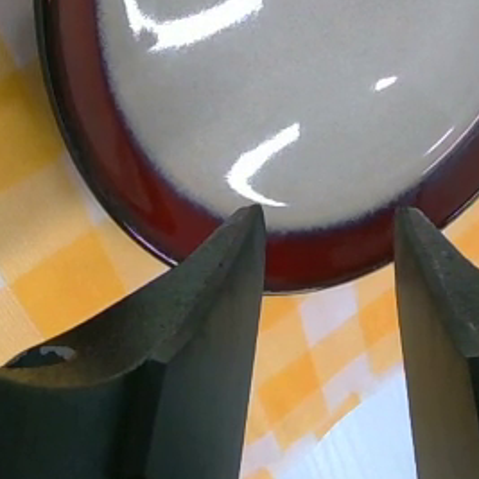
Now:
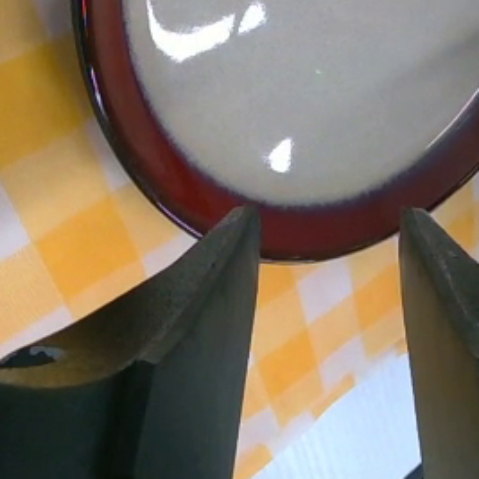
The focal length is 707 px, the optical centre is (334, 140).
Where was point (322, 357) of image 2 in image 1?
[325, 379]
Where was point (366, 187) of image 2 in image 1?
[372, 206]
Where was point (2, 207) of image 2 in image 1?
out of view
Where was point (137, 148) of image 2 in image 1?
[118, 185]
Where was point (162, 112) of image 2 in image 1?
[147, 141]
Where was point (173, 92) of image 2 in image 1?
[158, 119]
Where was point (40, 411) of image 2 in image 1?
on the gripper
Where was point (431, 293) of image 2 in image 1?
on the gripper
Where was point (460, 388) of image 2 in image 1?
on the gripper
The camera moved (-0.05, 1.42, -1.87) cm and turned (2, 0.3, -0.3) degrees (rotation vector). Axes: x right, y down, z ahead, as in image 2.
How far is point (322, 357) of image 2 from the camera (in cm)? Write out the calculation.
In image 1: (325, 379)
Lens distortion: small
Without the rotation = (325, 379) rotated by (-2, -0.3, 0.3) degrees = (320, 407)
Disparity in y = 407 − 357 = 50 px
Pixels from centre = 407 − 140 = 267 px
Depth = (focal length × move down − pixels from centre × move ahead) / disparity = (707 × 1.42 − 267 × (-1.87)) / 50 = (1003.94 − (-499.29)) / 50 = 1503.23 / 50 = 30.1 cm
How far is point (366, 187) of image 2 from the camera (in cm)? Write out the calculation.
In image 1: (372, 206)
Lens distortion: small
Without the rotation = (372, 206) rotated by (-2, -0.3, 0.3) degrees = (368, 231)
Disparity in y = 231 − 187 = 44 px
Pixels from centre = 231 − 140 = 91 px
Depth = (focal length × move down − pixels from centre × move ahead) / disparity = (707 × 1.42 − 91 × (-1.87)) / 44 = (1003.94 − (-170.17)) / 44 = 1174.11 / 44 = 26.7 cm
